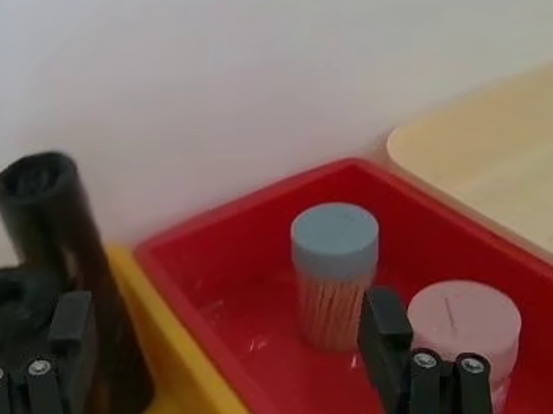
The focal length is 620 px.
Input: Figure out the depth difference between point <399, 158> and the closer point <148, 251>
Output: about 8.6 centimetres
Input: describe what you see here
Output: A red bin holds a toothpick container with a grey-blue lid and a pink-lidded container, with a yellow bin and a dark cylindrical object on the left, a cream-coloured tray on the right, and black gripper fingers in the foreground.
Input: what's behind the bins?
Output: There's a plain, pale wall behind them.
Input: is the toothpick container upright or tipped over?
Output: It's standing upright.
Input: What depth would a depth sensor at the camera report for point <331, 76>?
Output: about 44.3 centimetres
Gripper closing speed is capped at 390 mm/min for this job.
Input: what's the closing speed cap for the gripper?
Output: 390 mm/min
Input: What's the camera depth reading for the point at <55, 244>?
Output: about 27.6 centimetres
